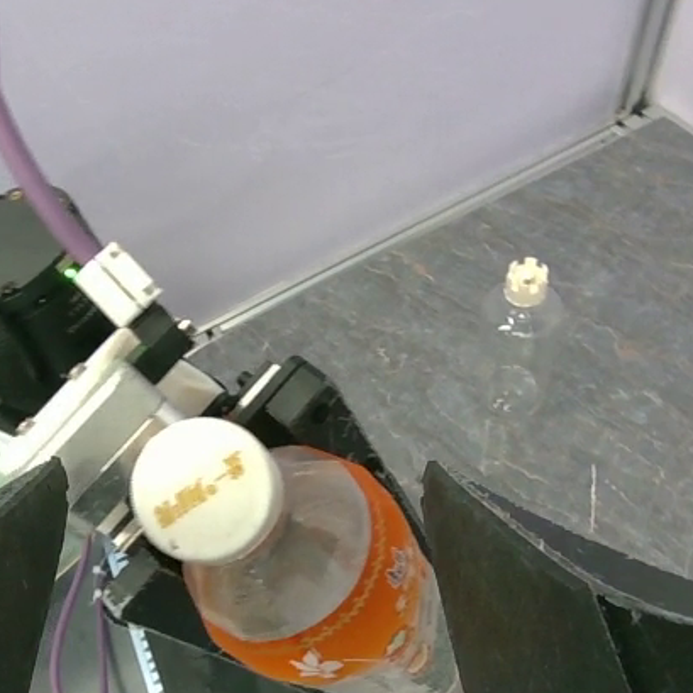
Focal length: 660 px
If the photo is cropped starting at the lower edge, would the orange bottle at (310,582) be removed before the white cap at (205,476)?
Yes
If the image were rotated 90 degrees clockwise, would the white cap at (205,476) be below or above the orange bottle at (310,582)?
Above
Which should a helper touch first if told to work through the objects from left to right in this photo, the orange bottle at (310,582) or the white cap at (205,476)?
The white cap
